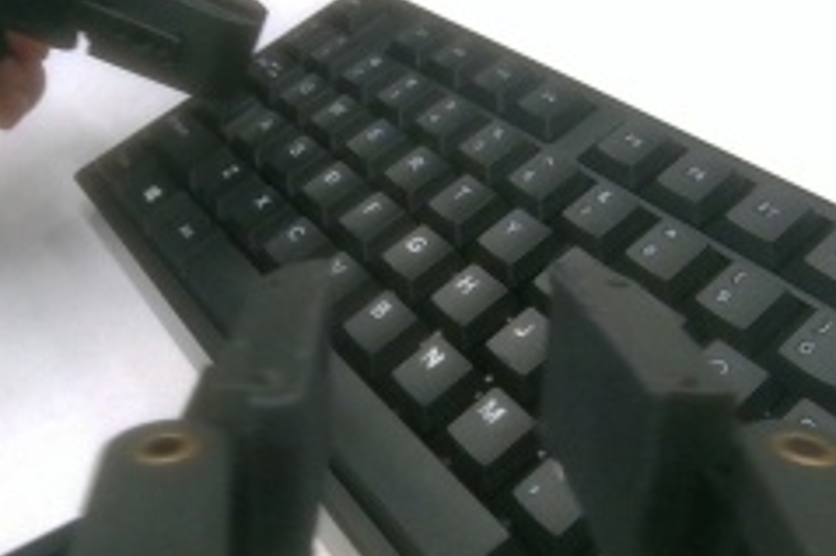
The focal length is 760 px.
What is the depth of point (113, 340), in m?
0.22
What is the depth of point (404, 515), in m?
0.15
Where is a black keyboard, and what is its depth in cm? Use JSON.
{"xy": [418, 159], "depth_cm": 20.9}
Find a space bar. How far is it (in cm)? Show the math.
Location: (445, 533)
Opposite edges: (373, 516), (434, 458)
Size in the image = √((434 − 373)² + (516 − 458)²) = 84 px
Actual size ≈ 1.6 cm
Depth = focal length × actual size / size in the image = 760 × 1.6 / 84 = 14.5 cm
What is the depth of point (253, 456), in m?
0.07
